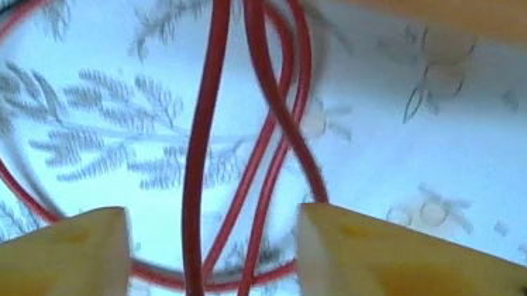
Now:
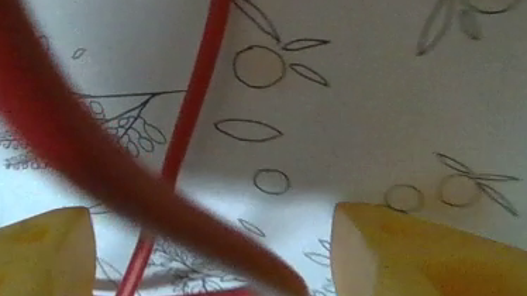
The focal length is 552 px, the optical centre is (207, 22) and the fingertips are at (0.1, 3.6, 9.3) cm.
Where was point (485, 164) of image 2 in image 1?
[448, 194]
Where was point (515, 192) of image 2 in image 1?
[468, 215]
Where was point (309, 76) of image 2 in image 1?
[339, 132]
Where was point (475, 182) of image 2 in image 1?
[443, 207]
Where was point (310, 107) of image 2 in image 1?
[339, 151]
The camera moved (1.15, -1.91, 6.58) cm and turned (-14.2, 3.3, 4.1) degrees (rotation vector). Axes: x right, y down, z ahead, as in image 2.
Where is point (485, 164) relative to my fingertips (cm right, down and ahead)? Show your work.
Same point in image 1: (448, 194)
Lens distortion: small
Without the rotation = (448, 194) rotated by (14.2, -3.3, -4.1) degrees = (408, 35)
Shift in y = 35 - 164 = -129 px
Pixels from centre = 35 - 22 = 13 px
Depth = (focal length * move down - pixels from centre * move ahead) / shift = (552 * (-1.91) - 13 * 6.58) / (-129) = (-1054.32 - 85.54) / (-129) = -1139.86 / (-129) = 8.8 cm
Right of the camera = (x - centre x) * depth / focal length = (485 - 207) * 8.8 / 552 = 4.4 cm
Down from the camera = (y - centre y) * depth / focal length = (164 - 22) * 8.8 / 552 = 2.3 cm
From the fingertips = (right, down, depth) - fingertips = (4.4, 2.3, 8.8) - (0.1, 3.6, 9.3) = (4.3, -1.3, -0.5) cm
Between the fingers? maybe
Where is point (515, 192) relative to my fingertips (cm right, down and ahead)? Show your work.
Same point in image 1: (468, 215)
Lens distortion: small
Without the rotation = (468, 215) rotated by (14.2, -3.3, -4.1) degrees = (426, 52)
Shift in y = 52 - 192 = -140 px
Pixels from centre = 52 - 22 = 30 px
Depth = (focal length * move down - pixels from centre * move ahead) / shift = (552 * (-1.91) - 30 * 6.58) / (-140) = (-1054.32 - 197.4) / (-140) = -1251.72 / (-140) = 8.9 cm
Right of the camera = (x - centre x) * depth / focal length = (515 - 207) * 8.9 / 552 = 5.0 cm
Down from the camera = (y - centre y) * depth / focal length = (192 - 22) * 8.9 / 552 = 2.7 cm
From the fingertips = (right, down, depth) - fingertips = (5.0, 2.7, 8.9) - (0.1, 3.6, 9.3) = (4.9, -0.9, -0.4) cm
Between the fingers? maybe
